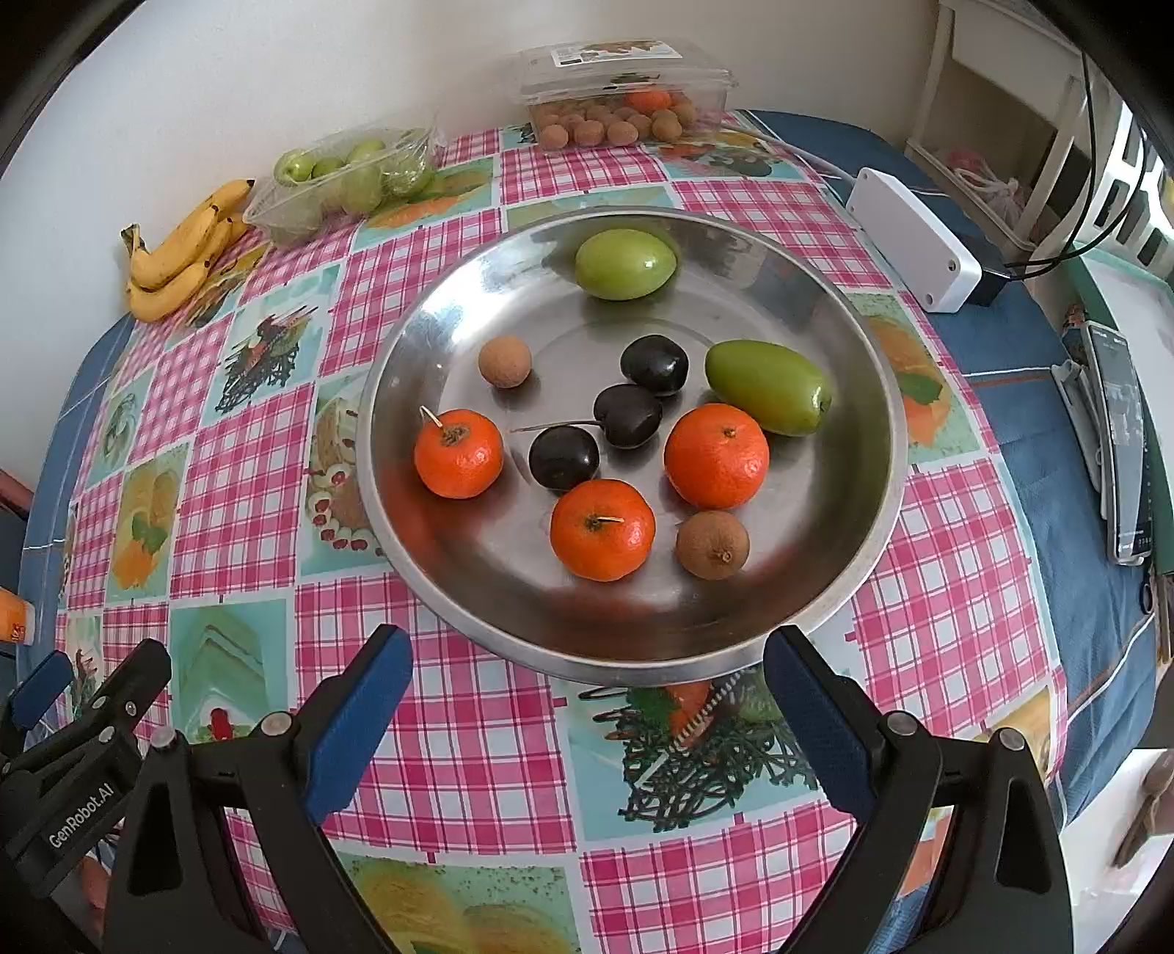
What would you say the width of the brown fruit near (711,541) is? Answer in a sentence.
A gripper closing on the brown fruit near (711,541) needs an opening of about 1.0 inches.

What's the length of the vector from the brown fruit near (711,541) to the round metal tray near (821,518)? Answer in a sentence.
As the crow flies, the brown fruit near (711,541) to the round metal tray near (821,518) is 2.1 inches.

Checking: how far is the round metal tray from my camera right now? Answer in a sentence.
The round metal tray sits 6.5 inches from the camera.

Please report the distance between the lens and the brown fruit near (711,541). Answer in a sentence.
The photo places the brown fruit near (711,541) at a depth of 6.0 inches.

